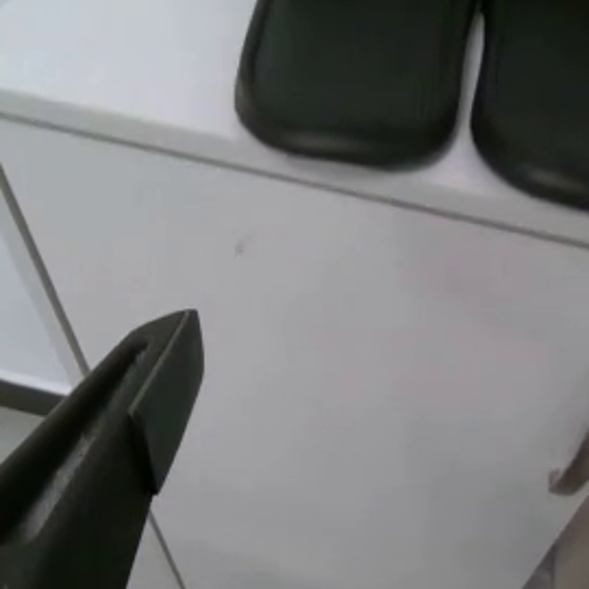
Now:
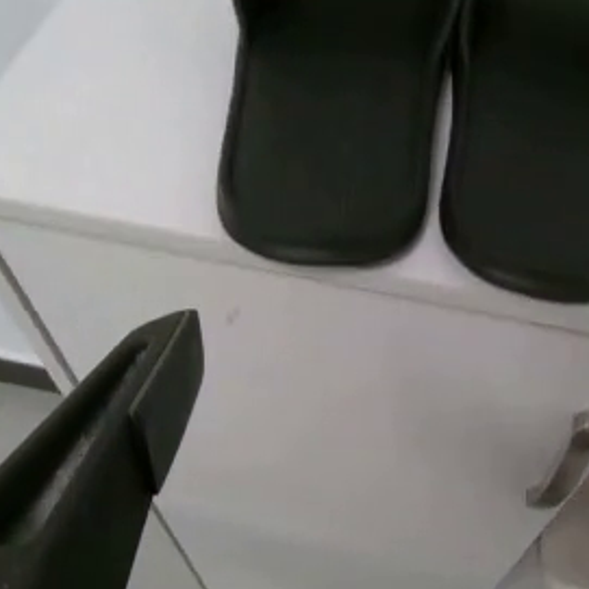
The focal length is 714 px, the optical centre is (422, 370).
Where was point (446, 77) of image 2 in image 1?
[477, 10]
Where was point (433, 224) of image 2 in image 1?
[464, 136]
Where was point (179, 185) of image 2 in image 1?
[196, 87]
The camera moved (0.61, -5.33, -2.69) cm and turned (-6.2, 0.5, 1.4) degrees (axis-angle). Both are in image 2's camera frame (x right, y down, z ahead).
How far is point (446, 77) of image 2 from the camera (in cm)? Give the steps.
Same point in image 1: (477, 10)
Lens distortion: small
Corrected for the turn = (477, 10) rotated by (6.2, -0.5, -1.4) degrees = (464, -94)
Shift in y = -94 - 77 = -171 px
Pixels from centre = -94 - 370 = -464 px
Depth = (focal length · move down - pixels from centre · move ahead) / shift = (714 · (-5.33) - (-464) · (-2.69)) / (-171) = (-3805.62 - 1248.16) / (-171) = -5053.78 / (-171) = 29.6 cm
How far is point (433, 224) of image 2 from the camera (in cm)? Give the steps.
Same point in image 1: (464, 136)
Lens distortion: small
Corrected for the turn = (464, 136) rotated by (6.2, -0.5, -1.4) degrees = (452, 46)
Shift in y = 46 - 224 = -178 px
Pixels from centre = 46 - 370 = -324 px
Depth = (focal length · move down - pixels from centre · move ahead) / shift = (714 · (-5.33) - (-324) · (-2.69)) / (-178) = (-3805.62 - 871.56) / (-178) = -4677.18 / (-178) = 26.3 cm
